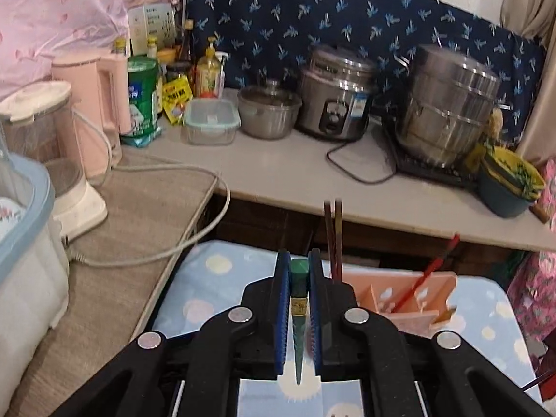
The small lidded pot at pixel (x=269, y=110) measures 168 millimetres across.
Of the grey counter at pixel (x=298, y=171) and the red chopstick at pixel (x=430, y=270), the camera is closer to the red chopstick.
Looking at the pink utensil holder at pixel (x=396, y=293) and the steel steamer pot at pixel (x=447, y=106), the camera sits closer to the pink utensil holder.
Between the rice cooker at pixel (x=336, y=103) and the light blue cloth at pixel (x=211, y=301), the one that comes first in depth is the light blue cloth.
